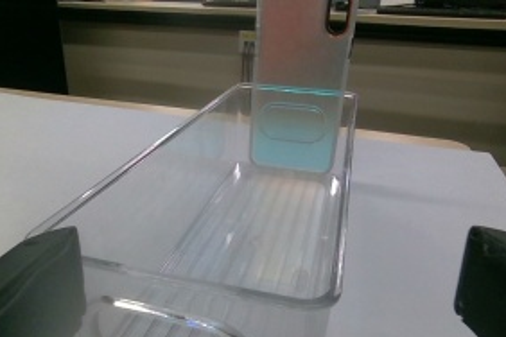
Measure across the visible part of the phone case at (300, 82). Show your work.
Actual size: about 7.2 cm
Endpoints: (256, 79), (345, 87)
Apparent size = sqrt((345 - 256)^2 + (87 - 79)^2) = 89 px
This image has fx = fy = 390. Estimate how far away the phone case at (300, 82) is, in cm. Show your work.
Depth = focal length * actual size / apparent size = 390 * 7.2 / 89 = 31.6 cm
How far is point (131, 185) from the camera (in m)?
0.183
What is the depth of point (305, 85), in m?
0.312
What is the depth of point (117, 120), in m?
0.462
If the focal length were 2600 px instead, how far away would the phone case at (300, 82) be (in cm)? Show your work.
Depth = focal length * actual size / apparent size = 2600 * 7.2 / 89 = 210.3 cm
